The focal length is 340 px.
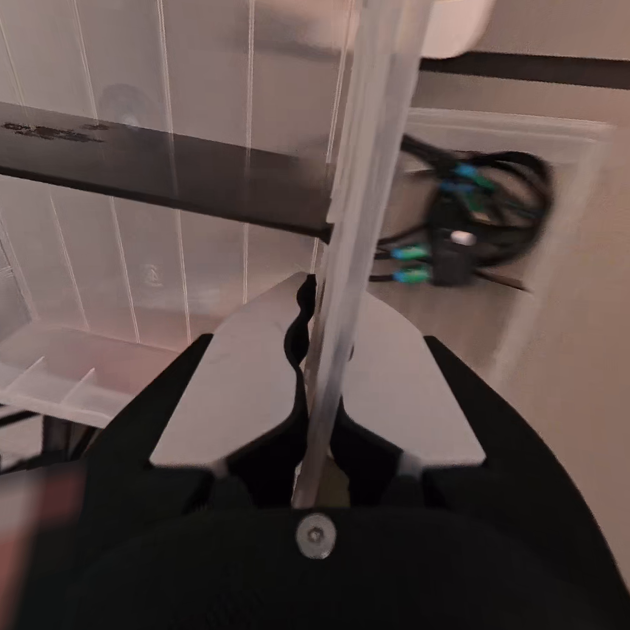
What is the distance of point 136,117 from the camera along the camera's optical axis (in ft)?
0.491

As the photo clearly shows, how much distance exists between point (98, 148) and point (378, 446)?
12.9 centimetres

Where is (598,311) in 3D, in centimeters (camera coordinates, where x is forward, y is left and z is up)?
(35.3, -29.9, 0.4)

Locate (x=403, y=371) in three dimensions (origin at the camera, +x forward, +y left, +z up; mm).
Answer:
(84, -22, -14)

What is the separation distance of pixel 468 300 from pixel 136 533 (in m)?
0.434

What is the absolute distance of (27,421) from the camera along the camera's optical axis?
127.0cm

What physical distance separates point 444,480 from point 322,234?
5.9 centimetres

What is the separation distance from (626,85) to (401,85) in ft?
1.410

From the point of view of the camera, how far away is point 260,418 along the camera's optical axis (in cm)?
7.4

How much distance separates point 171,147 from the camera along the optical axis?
13.2 centimetres

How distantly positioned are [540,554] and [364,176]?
65mm

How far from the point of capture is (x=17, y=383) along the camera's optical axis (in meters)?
0.190

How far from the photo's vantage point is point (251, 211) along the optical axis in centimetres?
9.0

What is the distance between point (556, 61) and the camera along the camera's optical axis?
335 millimetres

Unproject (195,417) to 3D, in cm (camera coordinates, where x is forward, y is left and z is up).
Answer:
(7.4, 2.5, -2.1)

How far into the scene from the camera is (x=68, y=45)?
13.7cm

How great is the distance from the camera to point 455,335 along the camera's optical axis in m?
0.441
